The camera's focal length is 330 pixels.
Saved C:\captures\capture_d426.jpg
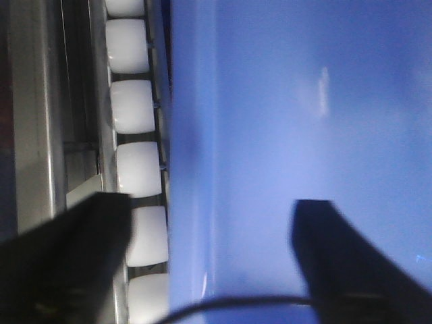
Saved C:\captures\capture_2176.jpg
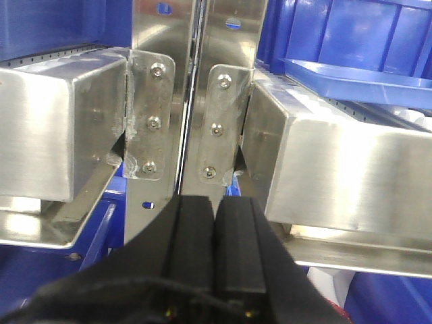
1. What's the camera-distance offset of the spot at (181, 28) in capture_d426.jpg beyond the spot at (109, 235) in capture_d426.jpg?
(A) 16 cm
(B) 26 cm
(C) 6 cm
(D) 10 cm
(C)
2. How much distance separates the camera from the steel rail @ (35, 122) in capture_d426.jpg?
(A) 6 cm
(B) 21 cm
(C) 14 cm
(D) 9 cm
(B)
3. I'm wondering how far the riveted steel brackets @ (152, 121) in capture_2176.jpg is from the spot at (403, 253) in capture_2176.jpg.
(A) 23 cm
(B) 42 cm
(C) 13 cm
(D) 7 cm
(A)
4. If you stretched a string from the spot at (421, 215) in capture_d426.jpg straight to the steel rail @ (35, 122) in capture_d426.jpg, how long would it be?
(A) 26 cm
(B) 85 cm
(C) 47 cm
(A)
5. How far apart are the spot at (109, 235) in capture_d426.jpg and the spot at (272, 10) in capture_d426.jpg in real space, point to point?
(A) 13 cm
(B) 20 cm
(B)
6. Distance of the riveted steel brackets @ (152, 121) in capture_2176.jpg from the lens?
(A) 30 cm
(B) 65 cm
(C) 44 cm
(A)
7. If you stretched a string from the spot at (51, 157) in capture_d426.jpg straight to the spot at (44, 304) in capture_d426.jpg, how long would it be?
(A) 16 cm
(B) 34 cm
(A)
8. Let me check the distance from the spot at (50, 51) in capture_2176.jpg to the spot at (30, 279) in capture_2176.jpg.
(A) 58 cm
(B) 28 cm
(A)
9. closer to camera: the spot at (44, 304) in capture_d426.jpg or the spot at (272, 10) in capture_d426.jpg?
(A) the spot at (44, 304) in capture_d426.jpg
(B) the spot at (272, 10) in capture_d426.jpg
(A)
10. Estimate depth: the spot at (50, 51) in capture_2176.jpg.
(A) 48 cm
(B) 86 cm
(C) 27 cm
(A)
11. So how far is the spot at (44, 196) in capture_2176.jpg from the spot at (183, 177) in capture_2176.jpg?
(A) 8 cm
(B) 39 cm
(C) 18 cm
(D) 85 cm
(C)
